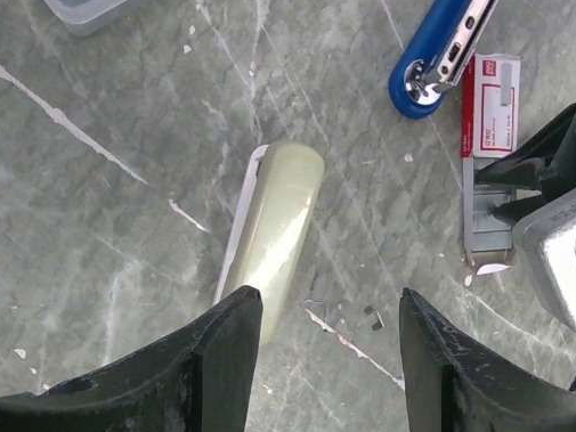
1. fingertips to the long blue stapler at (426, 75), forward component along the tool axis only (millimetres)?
The long blue stapler at (426, 75) lies ahead of the gripper tips, along the gripper axis, by 185 millimetres.
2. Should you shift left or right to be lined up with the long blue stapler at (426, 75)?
For alignment with the long blue stapler at (426, 75), the direction of travel is right.
